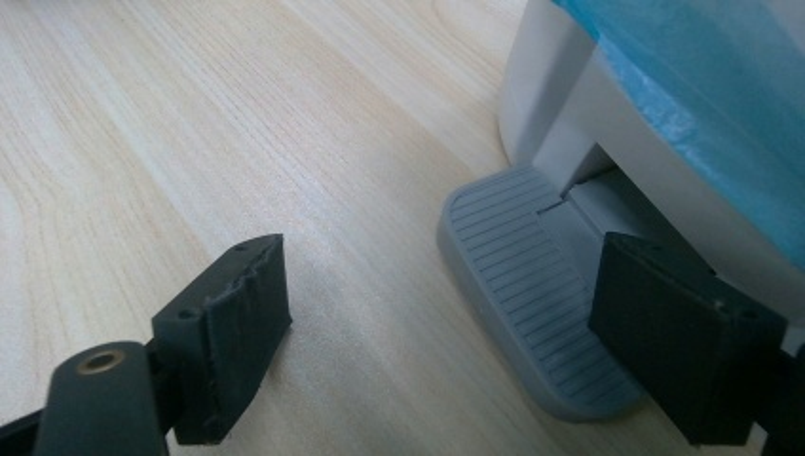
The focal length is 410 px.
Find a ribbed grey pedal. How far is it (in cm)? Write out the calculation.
Position in the image: (507, 251)
Opposite edges: (483, 182), (616, 412)
Size in pixels = √((616 − 483)² + (412 − 182)²) = 266 px
Real size ≈ 6.8 cm
Depth = focal length × real size ÷ size in pixels = 410 × 6.8 ÷ 266 = 10.5 cm
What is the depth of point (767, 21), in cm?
5.2
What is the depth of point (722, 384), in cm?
6.2
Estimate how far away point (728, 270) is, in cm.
7.8
